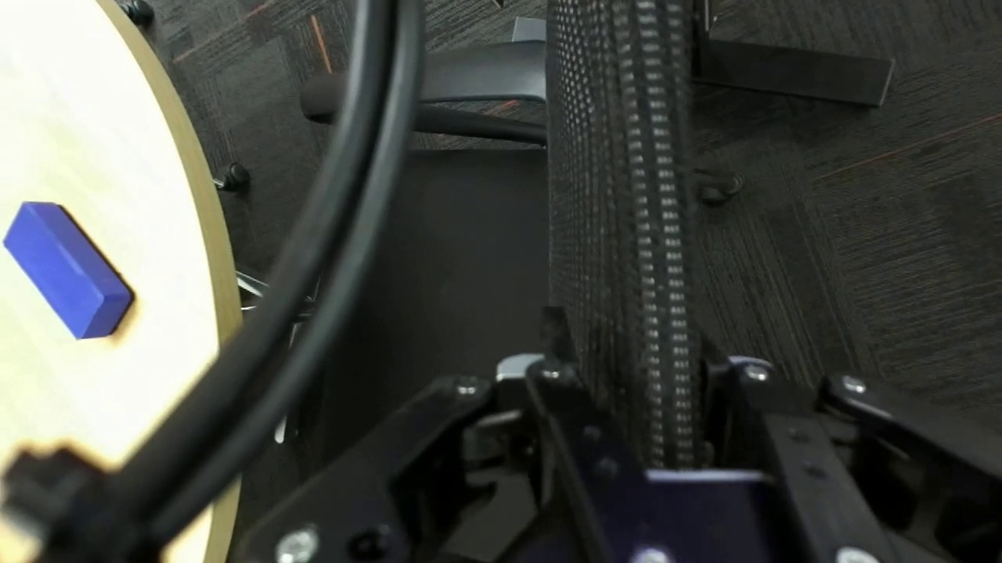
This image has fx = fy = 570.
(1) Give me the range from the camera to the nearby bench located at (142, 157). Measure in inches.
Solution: Maybe 18.4 inches.
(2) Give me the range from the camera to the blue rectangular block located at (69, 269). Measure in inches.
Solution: Maybe 18.4 inches.
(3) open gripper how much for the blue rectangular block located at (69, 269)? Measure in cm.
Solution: 5.7 centimeters, roughly.
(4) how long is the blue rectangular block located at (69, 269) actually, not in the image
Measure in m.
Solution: Roughly 0.130 meters.
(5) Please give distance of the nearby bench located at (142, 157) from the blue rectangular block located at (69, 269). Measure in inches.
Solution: Roughly 4.3 inches in a straight line.
